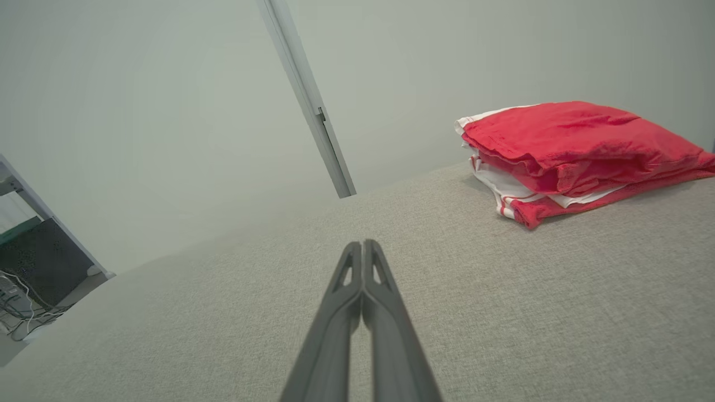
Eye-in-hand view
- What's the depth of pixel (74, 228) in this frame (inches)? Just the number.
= 37.1
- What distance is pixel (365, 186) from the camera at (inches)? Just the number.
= 32.1
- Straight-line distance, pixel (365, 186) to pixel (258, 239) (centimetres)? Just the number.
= 43.0
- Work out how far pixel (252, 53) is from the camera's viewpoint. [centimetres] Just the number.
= 66.5
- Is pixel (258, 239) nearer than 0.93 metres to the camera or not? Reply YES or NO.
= YES.
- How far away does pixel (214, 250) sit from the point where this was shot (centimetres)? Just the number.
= 48.5
